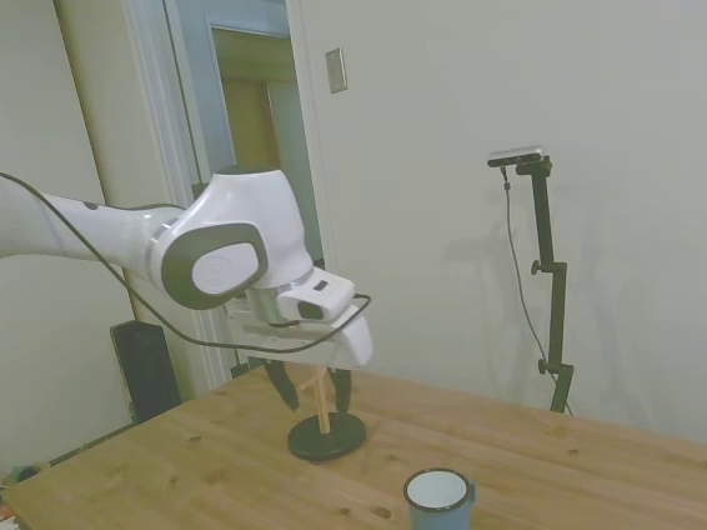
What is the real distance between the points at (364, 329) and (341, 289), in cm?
5.7
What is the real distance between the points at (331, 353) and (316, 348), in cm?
2.1
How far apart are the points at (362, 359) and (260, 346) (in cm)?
15.0
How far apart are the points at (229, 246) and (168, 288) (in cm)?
7.1
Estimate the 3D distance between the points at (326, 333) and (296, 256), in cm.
9.9
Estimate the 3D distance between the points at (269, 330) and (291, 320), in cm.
5.4
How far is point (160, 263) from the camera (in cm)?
47.3
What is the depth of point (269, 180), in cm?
51.7
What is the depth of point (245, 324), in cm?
64.4
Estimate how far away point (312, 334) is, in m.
0.600
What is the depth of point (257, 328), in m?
0.637
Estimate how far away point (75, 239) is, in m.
0.509
